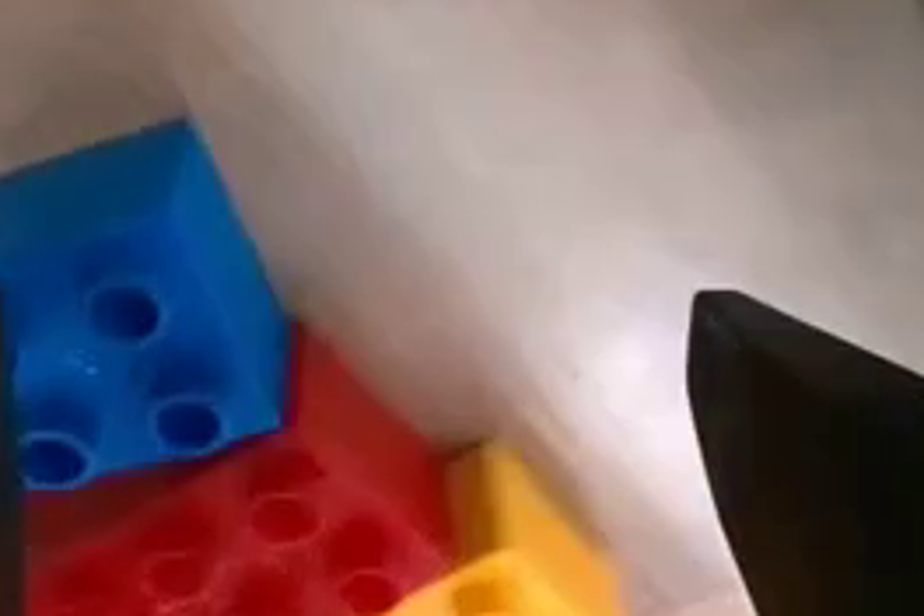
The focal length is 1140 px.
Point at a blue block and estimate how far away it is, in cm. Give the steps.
Location: (96, 344)
Edges: (47, 164), (147, 466)
Size in the image = √((147 − 47)² + (466 − 164)²) = 318 px
Actual size ≈ 3.5 cm
Depth = focal length × actual size / size in the image = 1140 × 3.5 / 318 = 12.5 cm
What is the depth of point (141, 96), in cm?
12.8
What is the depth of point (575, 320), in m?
0.15
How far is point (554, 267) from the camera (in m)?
0.14
